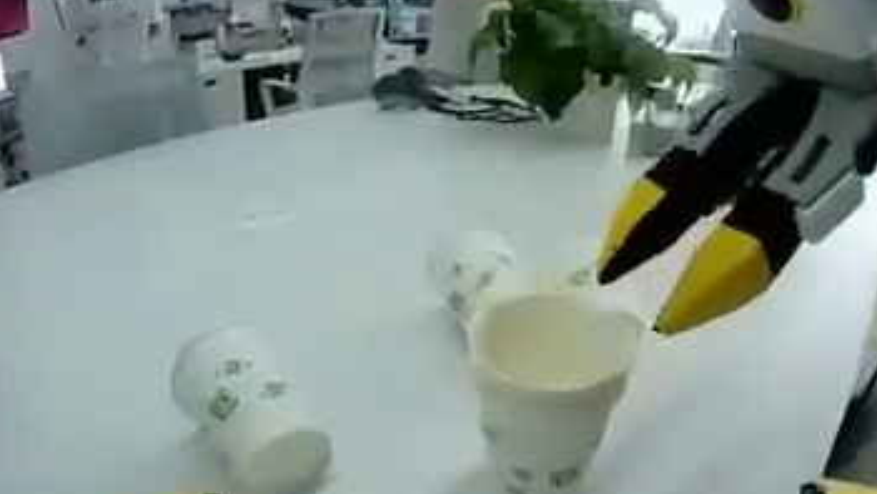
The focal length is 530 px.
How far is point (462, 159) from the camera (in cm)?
82.4
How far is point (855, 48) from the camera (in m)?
0.162
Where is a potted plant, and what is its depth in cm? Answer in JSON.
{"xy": [577, 56], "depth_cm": 83.3}
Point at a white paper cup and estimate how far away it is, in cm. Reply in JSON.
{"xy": [477, 269], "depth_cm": 37.2}
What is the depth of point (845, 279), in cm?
49.4
